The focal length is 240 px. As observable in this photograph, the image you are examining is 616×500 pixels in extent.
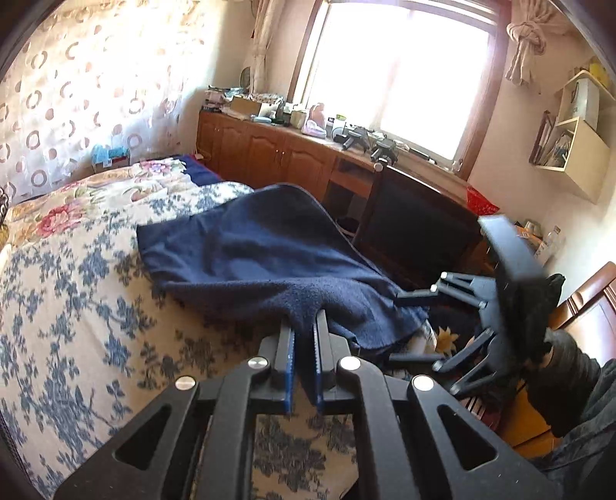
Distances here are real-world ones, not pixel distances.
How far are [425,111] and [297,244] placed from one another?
1529 mm

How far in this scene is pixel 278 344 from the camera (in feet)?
0.300

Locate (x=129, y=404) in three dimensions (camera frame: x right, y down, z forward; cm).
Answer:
(-14.8, 12.6, 12.7)

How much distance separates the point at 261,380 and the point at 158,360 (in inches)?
6.41

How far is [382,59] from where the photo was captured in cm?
117.5

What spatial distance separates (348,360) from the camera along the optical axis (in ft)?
0.255

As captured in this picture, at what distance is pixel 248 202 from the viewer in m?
0.336

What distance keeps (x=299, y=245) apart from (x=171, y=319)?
0.183 m

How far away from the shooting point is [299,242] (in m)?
0.316

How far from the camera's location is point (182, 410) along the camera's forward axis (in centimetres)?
5.1

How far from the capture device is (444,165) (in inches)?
49.62

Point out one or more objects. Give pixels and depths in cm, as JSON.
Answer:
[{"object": "tabletop", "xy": [347, 149], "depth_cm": 125.8}, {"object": "cloth", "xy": [270, 261], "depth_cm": 27.7}]

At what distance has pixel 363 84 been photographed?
1355 millimetres

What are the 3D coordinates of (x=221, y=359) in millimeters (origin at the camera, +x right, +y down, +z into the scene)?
(-78, 95, 194)

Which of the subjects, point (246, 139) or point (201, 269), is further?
point (246, 139)

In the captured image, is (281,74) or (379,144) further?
(281,74)

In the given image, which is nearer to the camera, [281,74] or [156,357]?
[156,357]

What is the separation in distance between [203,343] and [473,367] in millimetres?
240
